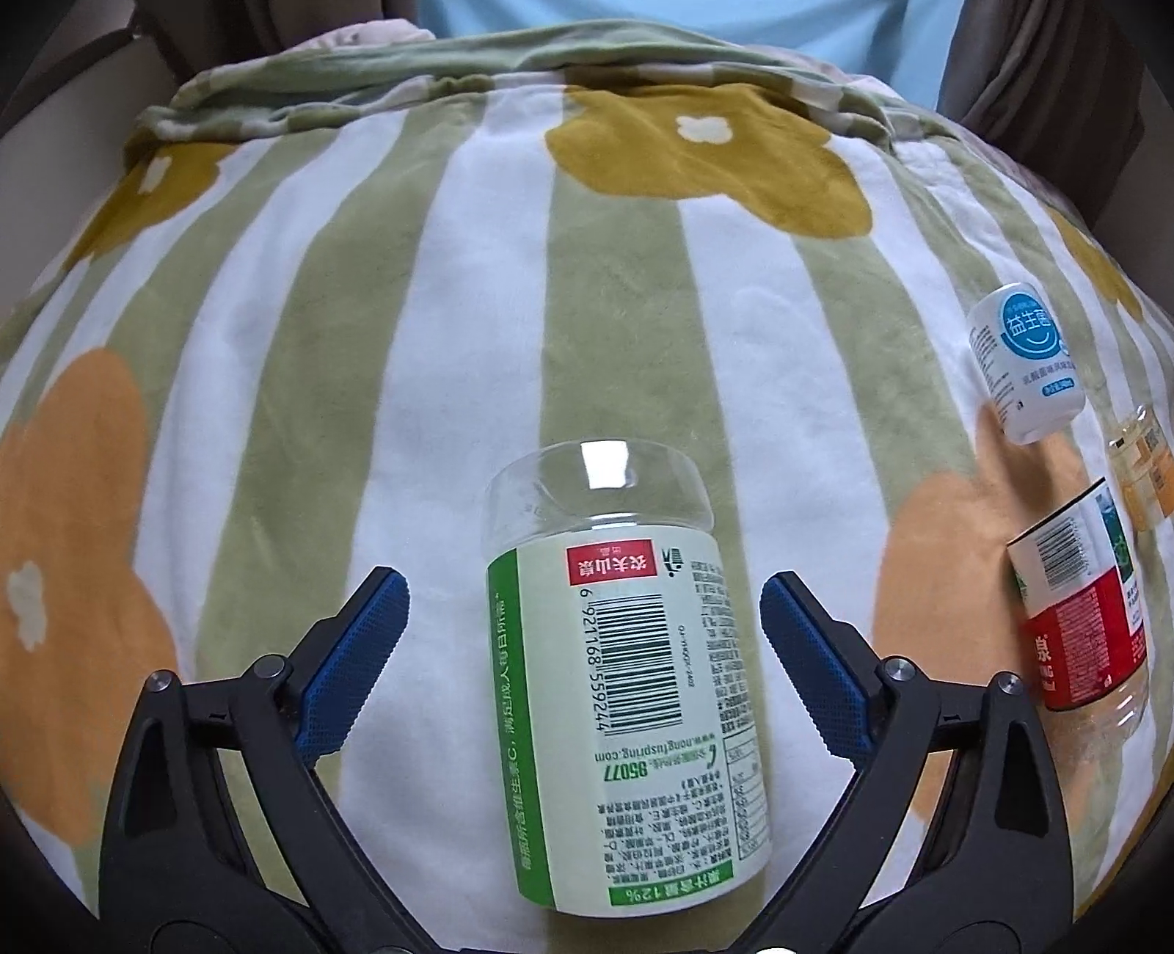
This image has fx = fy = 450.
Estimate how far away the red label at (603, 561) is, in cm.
8.7
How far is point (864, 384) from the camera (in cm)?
17.9
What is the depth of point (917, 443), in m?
0.166
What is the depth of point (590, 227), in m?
0.214
